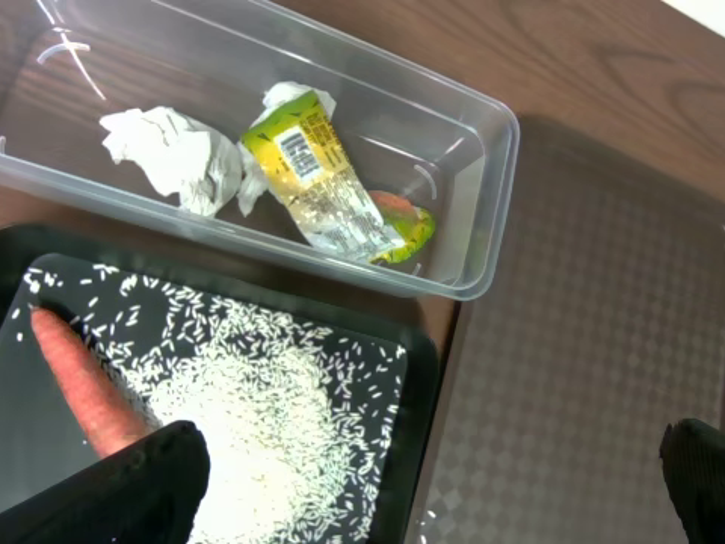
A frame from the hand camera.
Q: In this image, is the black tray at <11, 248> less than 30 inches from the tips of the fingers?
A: Yes
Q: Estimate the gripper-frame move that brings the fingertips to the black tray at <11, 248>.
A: Left by 10.0 inches, down by 1.7 inches, forward by 7.8 inches
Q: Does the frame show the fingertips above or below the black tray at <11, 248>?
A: Below
